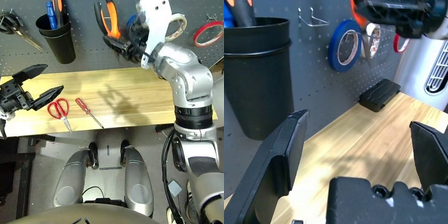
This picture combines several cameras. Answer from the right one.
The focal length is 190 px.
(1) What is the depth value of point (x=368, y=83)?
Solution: It's about 0.622 m away.
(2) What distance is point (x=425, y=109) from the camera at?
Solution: Depth: 0.631 m.
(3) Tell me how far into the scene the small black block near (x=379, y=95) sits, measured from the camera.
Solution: Looks like 0.629 m.
